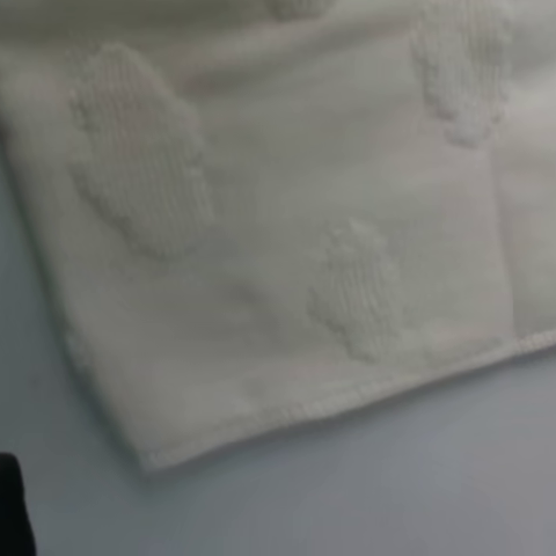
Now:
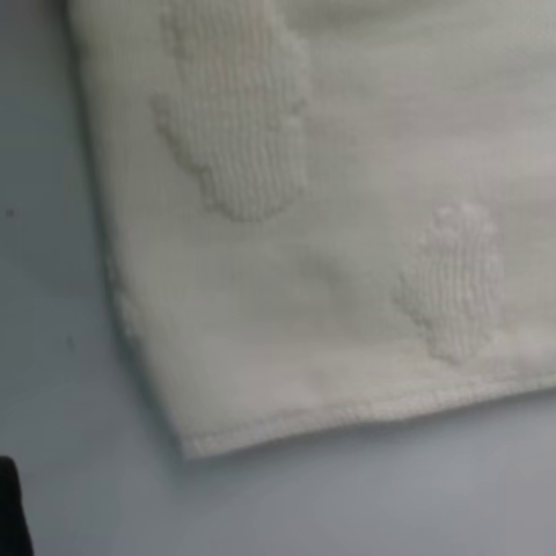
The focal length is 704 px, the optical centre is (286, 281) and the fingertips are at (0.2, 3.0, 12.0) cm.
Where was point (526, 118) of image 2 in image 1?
[393, 146]
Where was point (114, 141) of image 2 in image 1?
[45, 207]
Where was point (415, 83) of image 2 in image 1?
[292, 128]
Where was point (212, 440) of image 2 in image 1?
[166, 453]
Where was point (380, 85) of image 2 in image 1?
[262, 132]
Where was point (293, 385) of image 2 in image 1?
[231, 396]
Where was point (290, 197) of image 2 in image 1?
[202, 234]
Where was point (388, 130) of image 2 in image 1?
[276, 169]
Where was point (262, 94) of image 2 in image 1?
[164, 152]
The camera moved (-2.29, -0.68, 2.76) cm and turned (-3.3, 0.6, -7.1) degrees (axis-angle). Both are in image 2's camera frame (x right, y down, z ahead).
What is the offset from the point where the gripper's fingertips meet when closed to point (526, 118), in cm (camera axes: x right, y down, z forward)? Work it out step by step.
Same point in image 1: (393, 146)
Lens distortion: small
With the camera's turn undone = (393, 146) rotated by (3.3, -0.6, 7.1) degrees = (405, 118)
Shift in x = 405 - 526 = -121 px
Pixels from centre = 405 - 286 = 119 px
Depth = (focal length × move right - pixels from centre × move ahead) / shift = (704 × (-2.29) - 119 × 2.76) / (-121) = (-1612.16 - 328.44) / (-121) = -1940.6 / (-121) = 16.0 cm
Right of the camera = (x - centre x) × depth / focal length = (526 - 286) × 16.0 / 704 = 5.5 cm
Down from the camera = (y - centre y) × depth / focal length = (118 - 281) × 16.0 / 704 = -3.7 cm
From the fingertips = (right, down, depth) - fingertips = (5.5, -3.7, 16.0) - (0.2, 3.0, 12.0) = (5.3, -6.7, 4.0) cm
Between the fingers? no
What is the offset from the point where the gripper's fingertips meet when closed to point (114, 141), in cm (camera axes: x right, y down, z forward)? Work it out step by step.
Same point in image 1: (45, 207)
Lens distortion: small
With the camera's turn undone = (45, 207) rotated by (3.3, -0.6, 7.1) degrees = (48, 135)
Shift in x = 48 - 114 = -66 px
Pixels from centre = 48 - 286 = -238 px
Depth = (focal length × move right - pixels from centre × move ahead) / shift = (704 × (-2.29) - (-238) × 2.76) / (-66) = (-1612.16 - (-656.88)) / (-66) = -955.28 / (-66) = 14.5 cm
Right of the camera = (x - centre x) × depth / focal length = (114 - 286) × 14.5 / 704 = -3.5 cm
Down from the camera = (y - centre y) × depth / focal length = (141 - 281) × 14.5 / 704 = -2.9 cm
From the fingertips = (right, down, depth) - fingertips = (-3.5, -2.9, 14.5) - (0.2, 3.0, 12.0) = (-3.7, -5.9, 2.5) cm
Between the fingers? no
